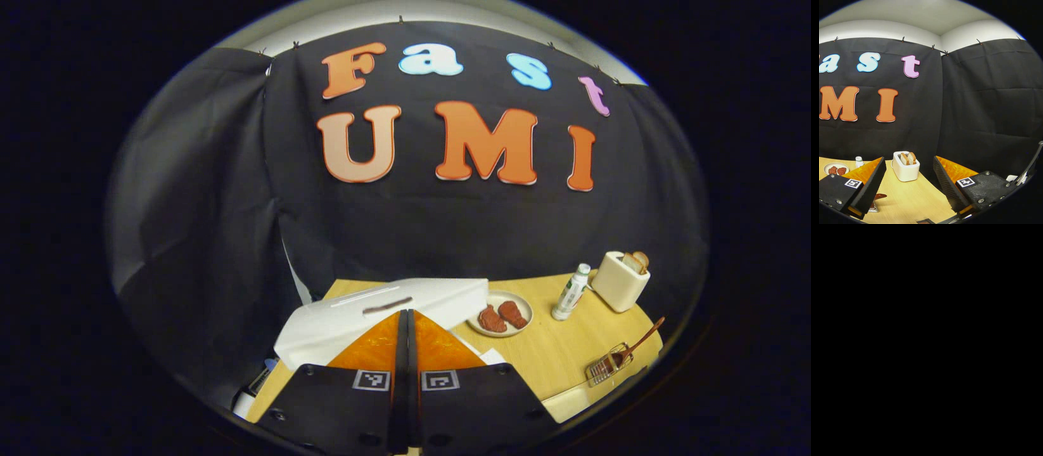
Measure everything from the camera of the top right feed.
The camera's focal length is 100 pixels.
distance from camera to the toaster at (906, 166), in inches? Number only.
16.8
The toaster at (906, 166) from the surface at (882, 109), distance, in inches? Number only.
19.3
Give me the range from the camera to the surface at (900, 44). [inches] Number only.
27.5
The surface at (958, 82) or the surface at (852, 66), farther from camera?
surface at (958, 82)
